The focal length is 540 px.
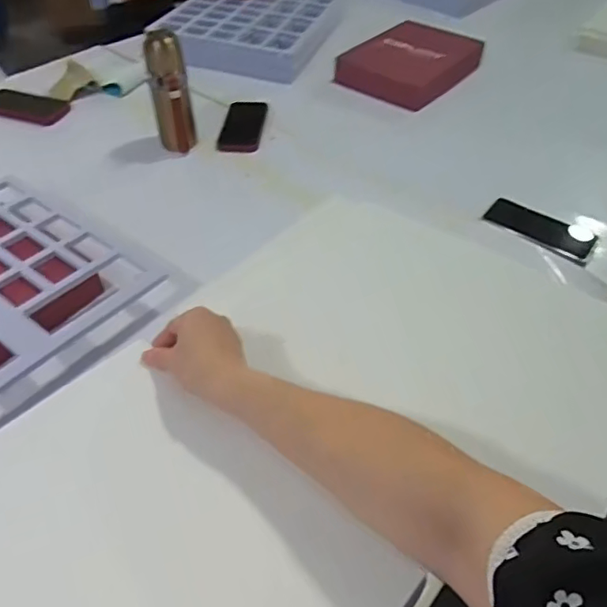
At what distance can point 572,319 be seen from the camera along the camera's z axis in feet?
2.359

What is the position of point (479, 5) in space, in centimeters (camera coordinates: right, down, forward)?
(49.9, -84.7, 154.7)

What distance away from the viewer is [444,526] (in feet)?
1.088

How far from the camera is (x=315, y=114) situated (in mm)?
1088

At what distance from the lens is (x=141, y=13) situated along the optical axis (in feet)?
5.107

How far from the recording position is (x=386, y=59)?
1.151 meters

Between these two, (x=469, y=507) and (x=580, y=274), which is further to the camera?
(x=580, y=274)

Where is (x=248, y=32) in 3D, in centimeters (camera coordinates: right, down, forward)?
(-12.5, -61.4, 123.6)

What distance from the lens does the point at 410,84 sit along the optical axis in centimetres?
110.3

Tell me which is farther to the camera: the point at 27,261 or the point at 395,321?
the point at 395,321

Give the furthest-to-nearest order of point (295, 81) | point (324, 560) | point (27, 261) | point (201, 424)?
point (295, 81) > point (27, 261) > point (201, 424) > point (324, 560)

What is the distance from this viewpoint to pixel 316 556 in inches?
15.61

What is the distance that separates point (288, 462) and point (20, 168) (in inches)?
31.29

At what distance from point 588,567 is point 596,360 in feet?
1.697

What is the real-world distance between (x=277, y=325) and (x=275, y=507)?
368 mm

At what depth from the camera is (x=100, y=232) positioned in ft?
2.425

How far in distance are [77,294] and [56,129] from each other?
0.496m

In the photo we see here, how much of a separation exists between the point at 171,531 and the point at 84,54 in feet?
3.778

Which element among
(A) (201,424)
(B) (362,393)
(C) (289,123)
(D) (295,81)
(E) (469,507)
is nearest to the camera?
(E) (469,507)

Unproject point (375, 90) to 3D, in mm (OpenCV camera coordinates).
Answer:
(149, -444, 1134)

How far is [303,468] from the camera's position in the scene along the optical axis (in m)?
0.406

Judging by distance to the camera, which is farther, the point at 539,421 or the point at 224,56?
the point at 224,56

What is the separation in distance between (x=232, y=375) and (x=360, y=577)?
178 millimetres
